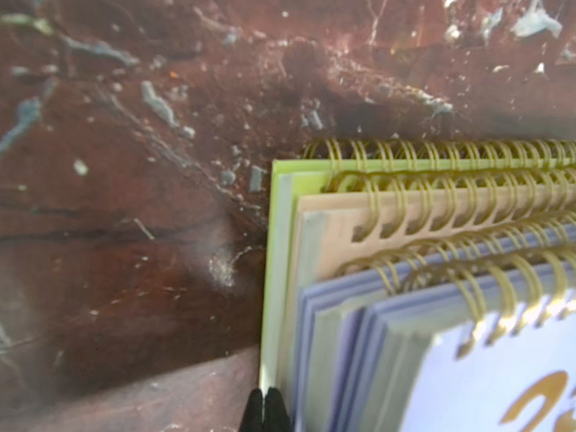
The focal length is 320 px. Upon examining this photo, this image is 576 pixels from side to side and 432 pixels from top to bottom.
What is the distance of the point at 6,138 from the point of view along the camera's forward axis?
2.55 inches

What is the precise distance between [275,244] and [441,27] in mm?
81

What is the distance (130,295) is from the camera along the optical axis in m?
0.087

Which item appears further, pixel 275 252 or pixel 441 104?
pixel 441 104

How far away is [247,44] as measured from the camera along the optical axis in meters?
0.081

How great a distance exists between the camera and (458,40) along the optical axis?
0.356ft

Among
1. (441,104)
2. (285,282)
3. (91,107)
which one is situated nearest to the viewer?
(91,107)

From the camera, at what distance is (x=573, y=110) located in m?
0.146

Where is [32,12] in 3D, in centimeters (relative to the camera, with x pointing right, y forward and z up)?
(-5.1, 6.1, 3.8)

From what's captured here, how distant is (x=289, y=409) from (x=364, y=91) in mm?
88

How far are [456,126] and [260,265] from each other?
84 millimetres

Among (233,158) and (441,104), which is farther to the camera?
(441,104)

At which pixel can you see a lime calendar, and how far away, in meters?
(275, 255), 0.095 meters

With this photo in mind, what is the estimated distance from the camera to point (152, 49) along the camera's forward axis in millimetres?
72

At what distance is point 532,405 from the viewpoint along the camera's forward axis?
3.58 inches

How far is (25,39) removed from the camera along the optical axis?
0.062m

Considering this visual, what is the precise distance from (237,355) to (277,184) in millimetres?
58

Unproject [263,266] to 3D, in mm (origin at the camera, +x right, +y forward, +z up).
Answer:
(-8, 103, -15)
